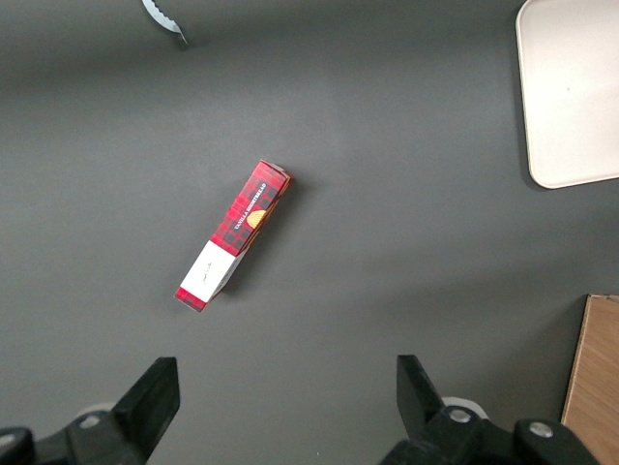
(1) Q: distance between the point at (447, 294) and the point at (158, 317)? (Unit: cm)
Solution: Straight-line distance, the point at (447, 294) to the point at (158, 317): 44.8 cm.
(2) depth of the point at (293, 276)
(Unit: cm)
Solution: The z-distance from the camera to the point at (293, 276) is 56.8 cm.
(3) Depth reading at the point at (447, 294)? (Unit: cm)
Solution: The scene depth at the point at (447, 294) is 56.9 cm.
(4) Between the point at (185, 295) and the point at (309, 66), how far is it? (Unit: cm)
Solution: The direct distance between the point at (309, 66) and the point at (185, 295) works out to 35.5 cm.
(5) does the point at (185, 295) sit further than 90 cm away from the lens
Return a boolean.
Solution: False
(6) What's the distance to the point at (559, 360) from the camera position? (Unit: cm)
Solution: The photo places the point at (559, 360) at a depth of 58.1 cm.
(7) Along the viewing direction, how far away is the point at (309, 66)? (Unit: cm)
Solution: Looking through the camera, the point at (309, 66) is about 51.9 cm away.
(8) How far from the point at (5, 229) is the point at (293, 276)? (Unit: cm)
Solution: A string stretched from the point at (293, 276) to the point at (5, 229) would measure 41.8 cm.
